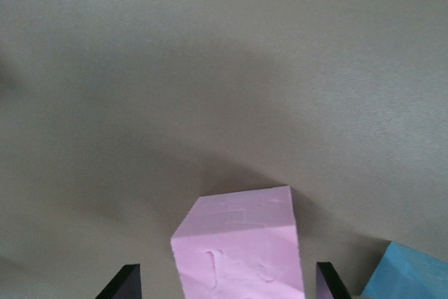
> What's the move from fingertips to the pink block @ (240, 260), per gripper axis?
Right: 0.7 centimetres; up: 1.4 centimetres; back: 1.9 centimetres.
